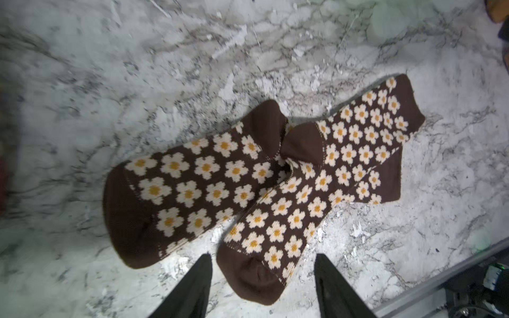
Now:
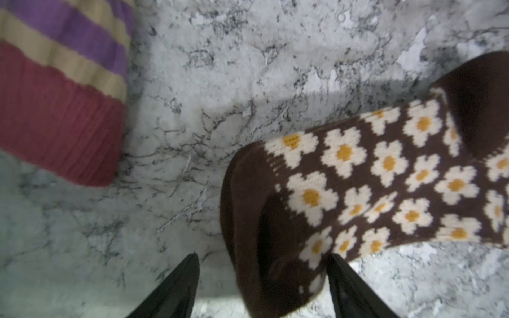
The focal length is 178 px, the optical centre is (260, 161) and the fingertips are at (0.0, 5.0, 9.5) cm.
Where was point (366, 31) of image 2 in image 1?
[192, 80]
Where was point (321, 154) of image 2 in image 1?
[160, 167]
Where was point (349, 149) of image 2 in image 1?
[177, 163]
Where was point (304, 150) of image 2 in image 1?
[148, 167]
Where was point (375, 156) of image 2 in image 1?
[196, 165]
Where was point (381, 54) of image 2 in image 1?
[206, 92]
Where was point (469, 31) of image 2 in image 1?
[260, 72]
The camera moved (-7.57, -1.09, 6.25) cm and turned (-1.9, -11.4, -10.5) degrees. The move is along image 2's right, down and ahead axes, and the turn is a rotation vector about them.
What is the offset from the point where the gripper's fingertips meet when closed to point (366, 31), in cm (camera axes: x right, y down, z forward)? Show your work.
Match in image 1: (192, 80)
Lens distortion: small
Corrected for the turn = (192, 80) rotated by (1.9, 11.4, 10.5) degrees = (245, 69)
Disparity in x = 245 - 366 = -121 px
Pixels from centre = 245 - 260 = -15 px
Depth = (focal length · move right - pixels from centre · move ahead) / disparity = (178 · (-7.57) - (-15) · 6.25) / (-121) = (-1347.46 - (-93.75)) / (-121) = -1253.71 / (-121) = 10.4 cm
Right of the camera ≈ 6.2 cm
Down from the camera ≈ -7.1 cm
Offset = (right, down, depth) - fingertips = (6.2, -7.1, 10.4) - (0.0, 5.0, 9.5) = (6.2, -12.1, 0.9) cm
Between the fingers? no
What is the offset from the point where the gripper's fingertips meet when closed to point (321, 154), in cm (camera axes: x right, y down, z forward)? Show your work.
Match in image 1: (160, 167)
Lens distortion: small
Corrected for the turn = (160, 167) rotated by (1.9, 11.4, 10.5) degrees = (203, 147)
Disparity in x = 203 - 321 = -118 px
Pixels from centre = 203 - 260 = -57 px
Depth = (focal length · move right - pixels from centre · move ahead) / disparity = (178 · (-7.57) - (-57) · 6.25) / (-118) = (-1347.46 - (-356.25)) / (-118) = -991.21 / (-118) = 8.4 cm
Right of the camera = (x - centre x) · depth / focal length = (321 - 260) · 8.4 / 178 = 2.9 cm
Down from the camera = (y - centre y) · depth / focal length = (154 - 161) · 8.4 / 178 = -0.3 cm
Offset = (right, down, depth) - fingertips = (2.9, -0.3, 8.4) - (0.0, 5.0, 9.5) = (2.9, -5.3, -1.1) cm
Between the fingers? no
